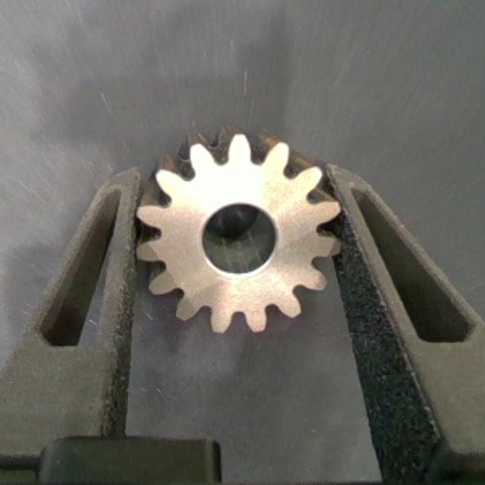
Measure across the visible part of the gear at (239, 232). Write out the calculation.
True span ≈ 3.8 cm
Opposite edges: (239, 134), (239, 311)
Span in pixels = 311 − 134 = 177 px
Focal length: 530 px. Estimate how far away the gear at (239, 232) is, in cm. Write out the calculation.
Distance from the camera = focal length × true span / span in pixels = 530 × 3.8 / 177 = 11.4 cm
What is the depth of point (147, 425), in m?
0.153
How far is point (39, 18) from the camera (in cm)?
12.4
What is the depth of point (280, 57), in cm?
12.6
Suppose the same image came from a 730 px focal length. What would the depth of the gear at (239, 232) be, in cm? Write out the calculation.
Distance from the camera = focal length × true span / span in pixels = 730 × 3.8 / 177 = 15.7 cm
